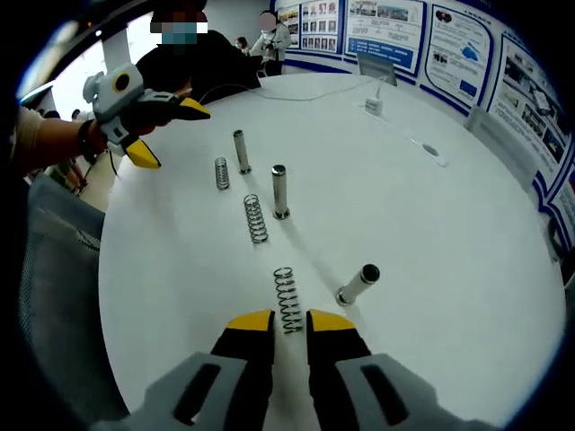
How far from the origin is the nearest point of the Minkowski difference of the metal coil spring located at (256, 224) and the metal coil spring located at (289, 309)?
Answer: 2.9 centimeters.
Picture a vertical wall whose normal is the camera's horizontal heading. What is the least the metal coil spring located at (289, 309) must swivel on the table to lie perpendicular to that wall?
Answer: 10°.
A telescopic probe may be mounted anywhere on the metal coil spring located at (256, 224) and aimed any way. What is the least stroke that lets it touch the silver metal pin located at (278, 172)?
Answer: 1.1 centimeters.
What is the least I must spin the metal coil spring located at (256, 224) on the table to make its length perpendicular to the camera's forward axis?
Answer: 73°.
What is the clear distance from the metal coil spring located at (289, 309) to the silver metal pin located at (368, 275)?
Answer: 3.0 centimeters.
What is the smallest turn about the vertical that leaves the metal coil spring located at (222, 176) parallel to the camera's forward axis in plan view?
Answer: 18°.
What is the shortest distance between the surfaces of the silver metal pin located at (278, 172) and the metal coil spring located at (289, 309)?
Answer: 5.0 centimeters.
